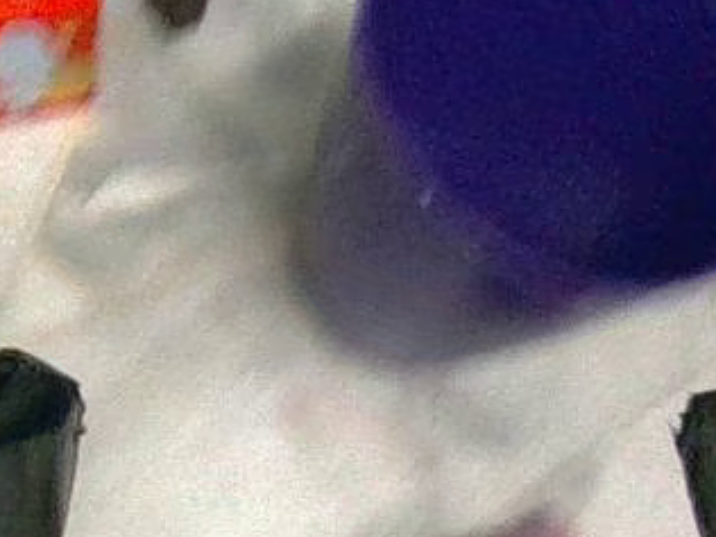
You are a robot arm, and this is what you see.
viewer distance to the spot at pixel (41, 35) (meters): 0.675
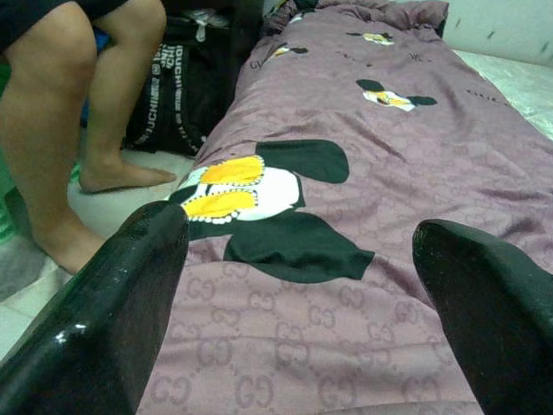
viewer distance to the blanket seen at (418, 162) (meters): 0.431
